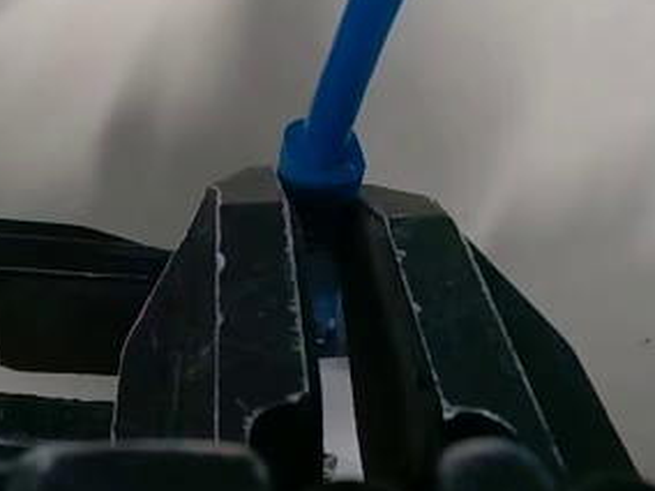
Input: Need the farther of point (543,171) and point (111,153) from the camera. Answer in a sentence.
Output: Comparing point (111,153) and point (543,171), the more distant object is point (111,153).
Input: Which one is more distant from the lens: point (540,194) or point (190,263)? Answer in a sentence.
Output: Of the two, point (540,194) and point (190,263), the farther is point (540,194).
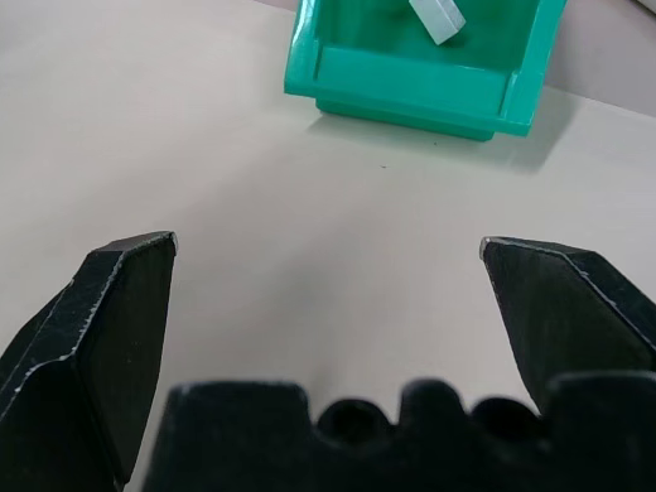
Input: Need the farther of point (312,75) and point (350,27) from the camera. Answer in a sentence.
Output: Comparing point (350,27) and point (312,75), the more distant object is point (350,27).
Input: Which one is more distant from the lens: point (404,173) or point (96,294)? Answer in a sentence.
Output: Of the two, point (404,173) and point (96,294), the farther is point (404,173).
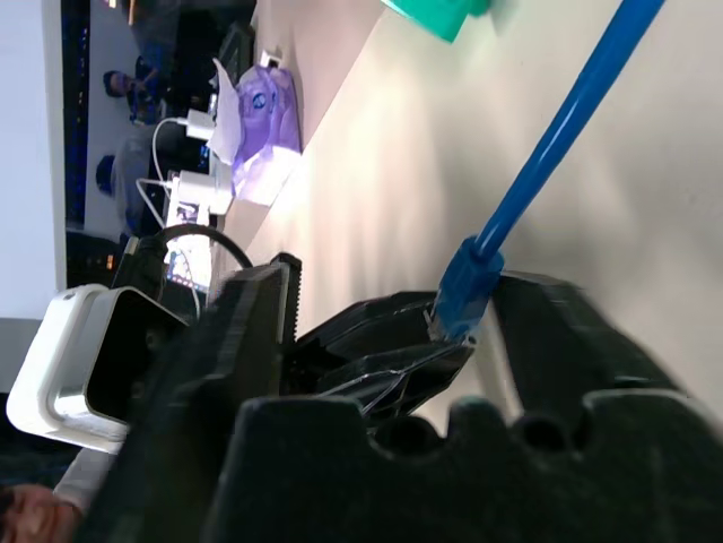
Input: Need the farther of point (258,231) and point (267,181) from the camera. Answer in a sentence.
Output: Comparing point (267,181) and point (258,231), the more distant object is point (258,231).
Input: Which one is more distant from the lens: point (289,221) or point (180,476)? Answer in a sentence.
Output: Of the two, point (289,221) and point (180,476), the farther is point (289,221).
